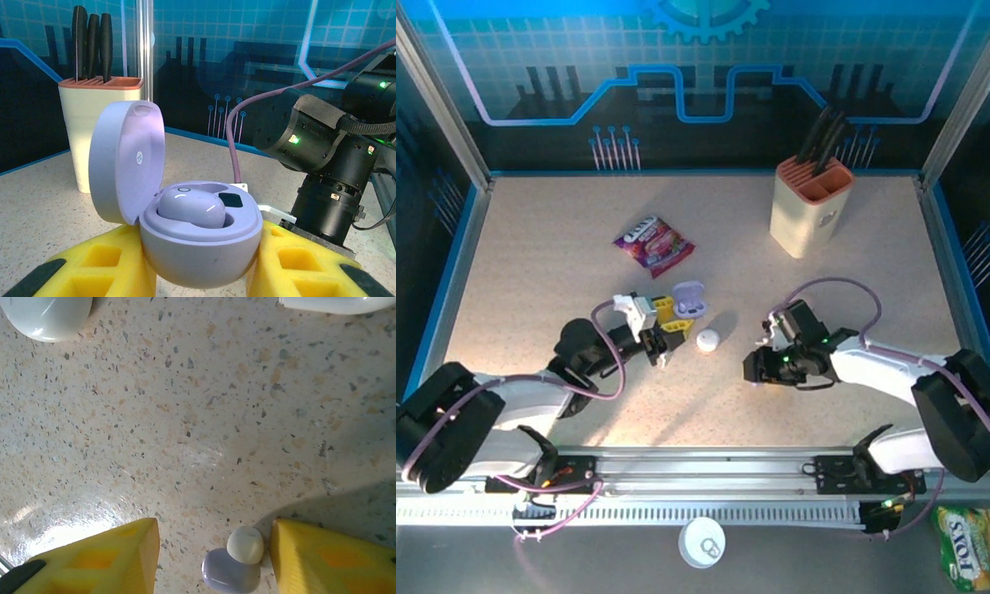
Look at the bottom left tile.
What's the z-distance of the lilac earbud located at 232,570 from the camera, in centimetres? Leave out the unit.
9.0
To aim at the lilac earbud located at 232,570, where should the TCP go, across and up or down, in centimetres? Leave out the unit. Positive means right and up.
(0.6, -1.0)
